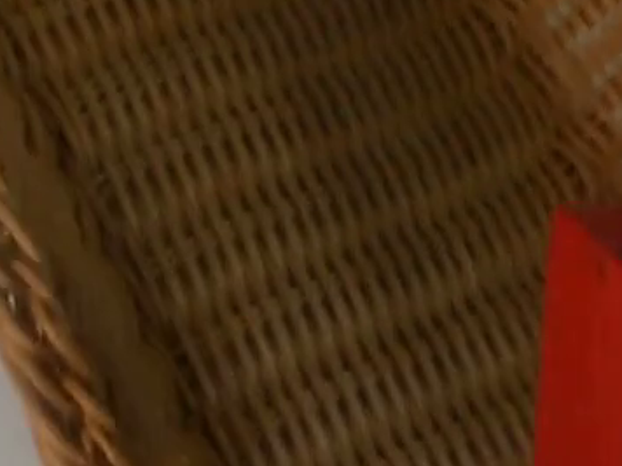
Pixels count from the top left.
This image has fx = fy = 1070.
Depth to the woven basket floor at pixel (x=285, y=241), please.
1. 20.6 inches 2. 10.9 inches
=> 2
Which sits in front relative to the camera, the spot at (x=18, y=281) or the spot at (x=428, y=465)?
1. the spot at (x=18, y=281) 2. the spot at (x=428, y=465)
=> 1
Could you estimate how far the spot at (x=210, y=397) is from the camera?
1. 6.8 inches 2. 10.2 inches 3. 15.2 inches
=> 2
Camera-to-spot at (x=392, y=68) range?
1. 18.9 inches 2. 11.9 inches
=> 2
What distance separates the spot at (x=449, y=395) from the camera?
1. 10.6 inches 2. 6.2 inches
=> 1
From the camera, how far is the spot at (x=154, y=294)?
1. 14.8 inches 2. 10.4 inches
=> 2
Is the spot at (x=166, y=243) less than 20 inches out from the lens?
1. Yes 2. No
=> 1
